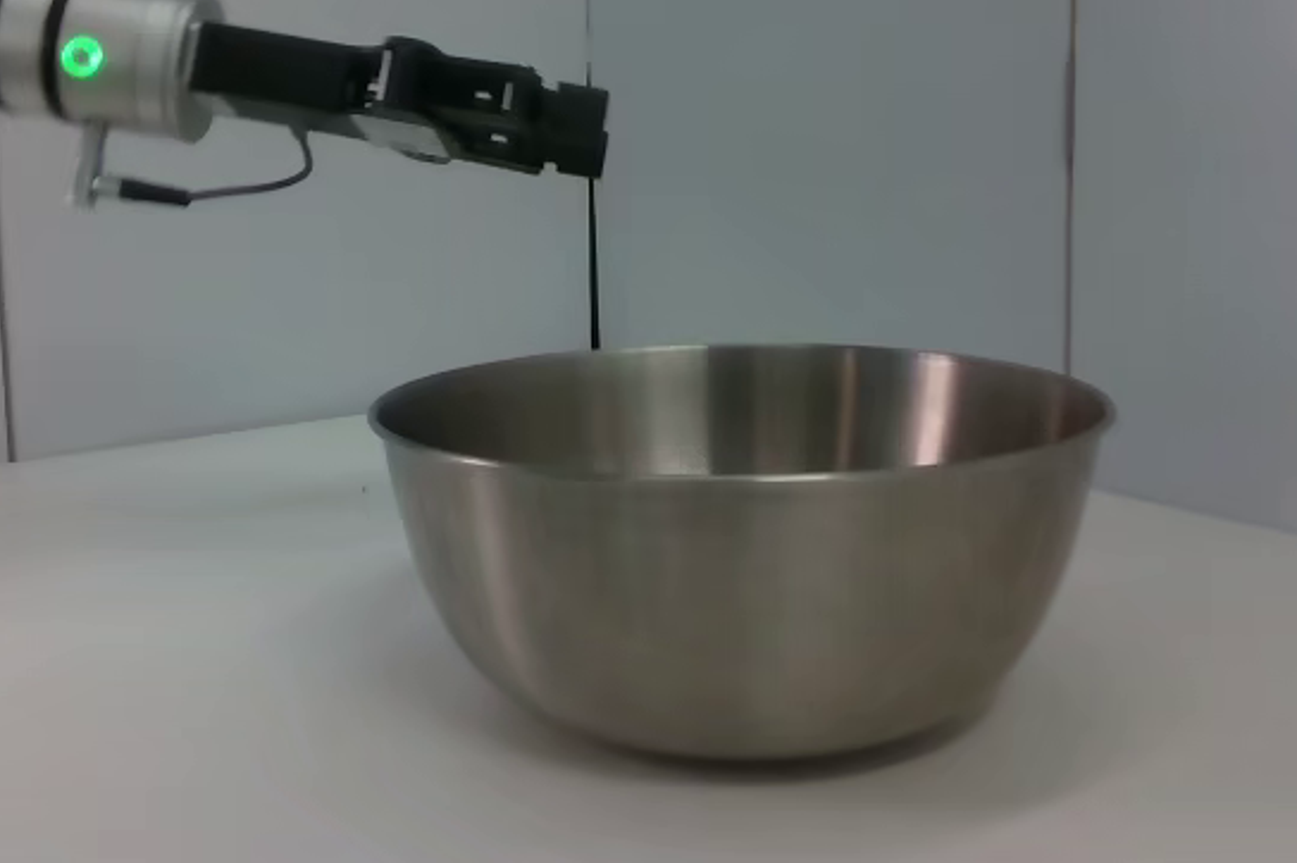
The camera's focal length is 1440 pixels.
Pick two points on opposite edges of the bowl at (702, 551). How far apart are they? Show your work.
True size ≈ 17.8 cm
Edges: (413, 553), (1069, 553)
Size in pixels = 1069 − 413 = 656 px
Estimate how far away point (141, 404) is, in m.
0.841
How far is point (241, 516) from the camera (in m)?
0.671
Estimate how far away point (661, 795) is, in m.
0.373
